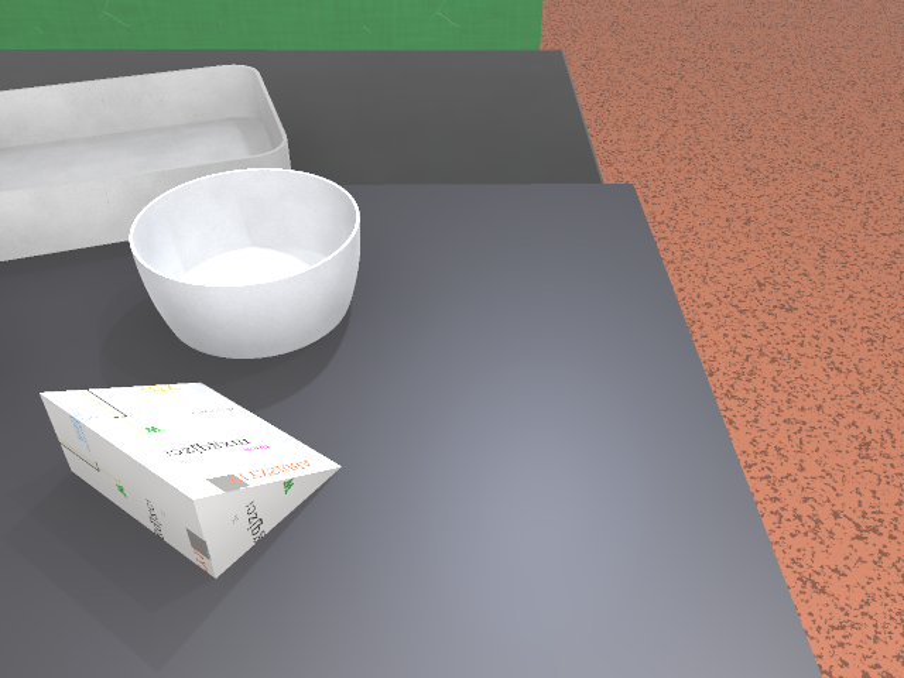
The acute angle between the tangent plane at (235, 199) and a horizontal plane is 84 degrees.
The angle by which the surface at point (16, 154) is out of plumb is 90 degrees.
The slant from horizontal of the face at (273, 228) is 76 degrees.
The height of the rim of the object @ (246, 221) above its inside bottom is 3.4 centimetres.
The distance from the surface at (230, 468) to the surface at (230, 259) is 13.9 centimetres.
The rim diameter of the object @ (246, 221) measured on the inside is 8.2 centimetres.
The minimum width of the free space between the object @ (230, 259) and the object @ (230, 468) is 1.4 centimetres.
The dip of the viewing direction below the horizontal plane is 39 degrees.
